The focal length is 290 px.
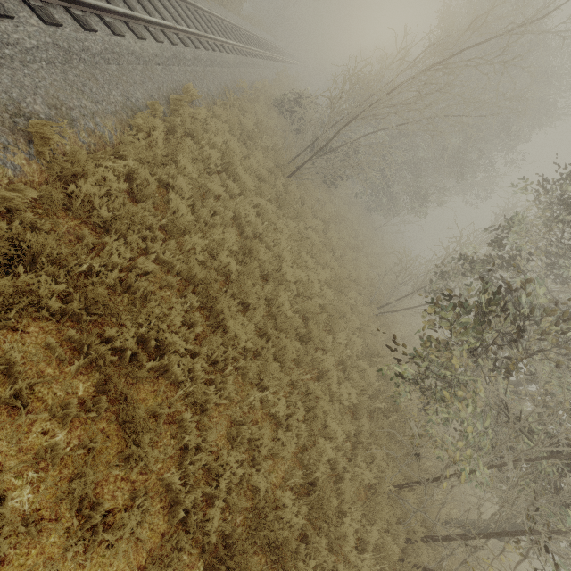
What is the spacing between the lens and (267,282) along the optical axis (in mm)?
7582

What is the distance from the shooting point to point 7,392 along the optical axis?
265cm

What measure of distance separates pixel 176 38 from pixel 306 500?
13.0 metres

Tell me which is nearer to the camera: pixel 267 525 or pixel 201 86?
pixel 267 525

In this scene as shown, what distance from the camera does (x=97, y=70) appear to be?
18.3 feet

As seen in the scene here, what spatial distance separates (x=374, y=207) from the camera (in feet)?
80.7

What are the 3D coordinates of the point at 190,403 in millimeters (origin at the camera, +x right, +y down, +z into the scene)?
(-1426, 1774, 4285)

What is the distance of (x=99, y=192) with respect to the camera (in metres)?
4.29

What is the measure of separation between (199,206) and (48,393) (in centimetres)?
446

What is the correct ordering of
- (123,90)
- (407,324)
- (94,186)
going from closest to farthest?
(94,186) < (123,90) < (407,324)

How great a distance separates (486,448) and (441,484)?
117cm

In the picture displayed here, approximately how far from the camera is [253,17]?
30.4 m

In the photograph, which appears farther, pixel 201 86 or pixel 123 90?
pixel 201 86

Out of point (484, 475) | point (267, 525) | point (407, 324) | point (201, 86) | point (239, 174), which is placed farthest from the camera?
point (407, 324)

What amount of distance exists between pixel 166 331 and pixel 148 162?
3810 mm

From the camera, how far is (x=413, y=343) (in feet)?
51.0

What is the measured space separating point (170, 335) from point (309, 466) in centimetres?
370

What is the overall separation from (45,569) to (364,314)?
34.8ft

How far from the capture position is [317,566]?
460cm

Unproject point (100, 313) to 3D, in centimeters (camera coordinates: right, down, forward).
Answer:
(-248, 38, 382)

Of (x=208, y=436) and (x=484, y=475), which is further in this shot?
(x=484, y=475)

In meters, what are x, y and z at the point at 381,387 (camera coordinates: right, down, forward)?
(2.99, 3.18, 8.89)

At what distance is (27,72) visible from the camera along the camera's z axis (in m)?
4.25
